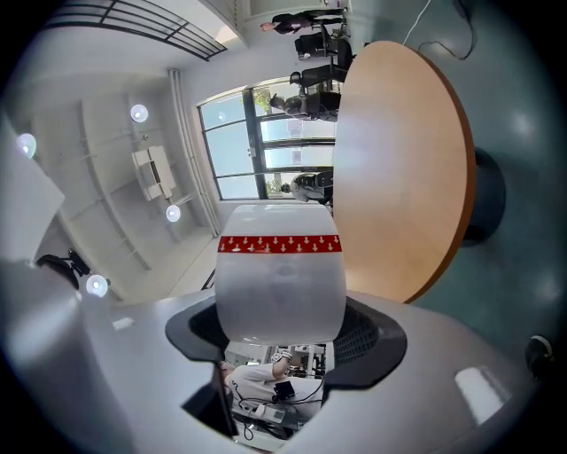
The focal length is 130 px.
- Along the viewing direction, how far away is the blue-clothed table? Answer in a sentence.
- I can't spot any blue-clothed table.
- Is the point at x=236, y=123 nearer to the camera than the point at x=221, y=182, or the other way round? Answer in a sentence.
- In this photo, of the point at x=221, y=182 and the point at x=236, y=123, the one closer to the camera is the point at x=236, y=123.
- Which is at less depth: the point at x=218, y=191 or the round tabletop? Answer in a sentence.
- When the point at x=218, y=191 and the round tabletop are compared by distance to the camera, the closer is the round tabletop.
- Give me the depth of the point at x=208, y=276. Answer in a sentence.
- The depth of the point at x=208, y=276 is 3.62 m.
